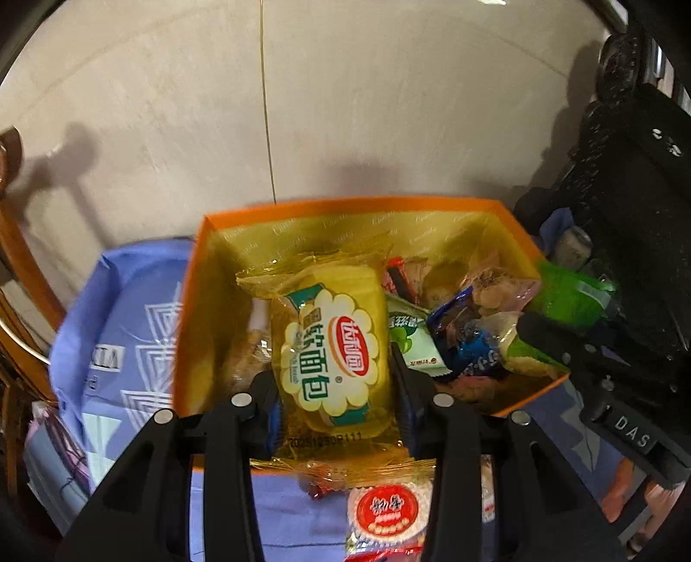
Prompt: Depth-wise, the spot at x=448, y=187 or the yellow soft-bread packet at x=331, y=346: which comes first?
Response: The yellow soft-bread packet at x=331, y=346.

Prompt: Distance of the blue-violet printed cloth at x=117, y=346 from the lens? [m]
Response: Around 0.246m.

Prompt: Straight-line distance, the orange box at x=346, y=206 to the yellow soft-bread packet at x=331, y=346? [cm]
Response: Around 19.2cm.

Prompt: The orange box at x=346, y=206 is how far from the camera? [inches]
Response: Around 9.9in.

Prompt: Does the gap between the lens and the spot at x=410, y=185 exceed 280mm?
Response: Yep.

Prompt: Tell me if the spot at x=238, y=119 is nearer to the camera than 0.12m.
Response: Nope.

